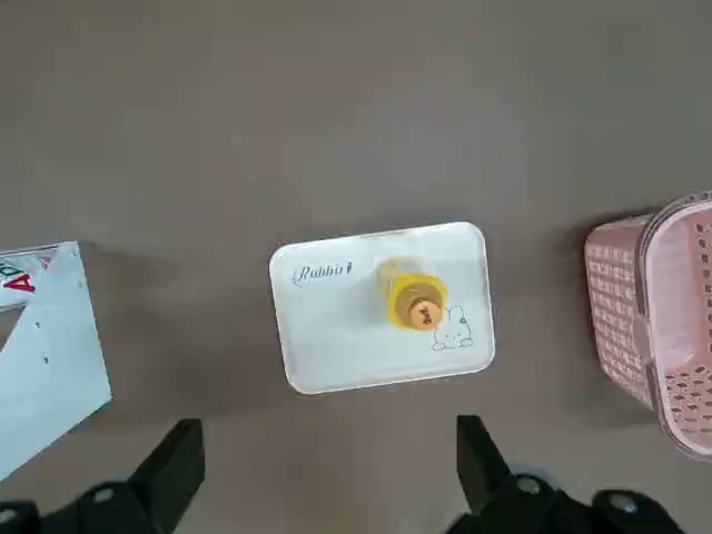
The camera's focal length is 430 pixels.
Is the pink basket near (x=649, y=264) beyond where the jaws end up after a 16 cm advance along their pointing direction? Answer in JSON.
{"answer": true}
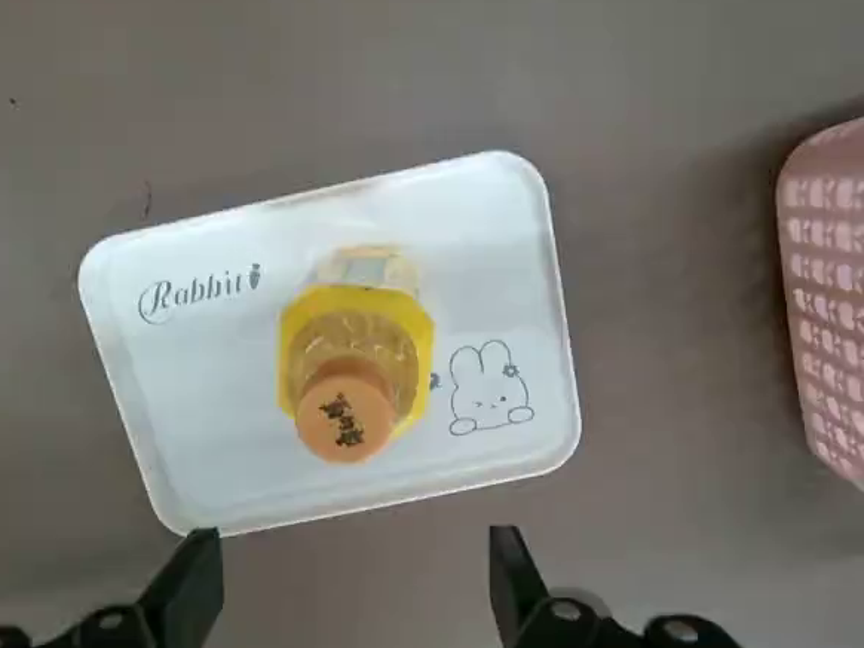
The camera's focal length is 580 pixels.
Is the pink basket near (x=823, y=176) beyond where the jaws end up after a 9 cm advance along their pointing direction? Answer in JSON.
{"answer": true}
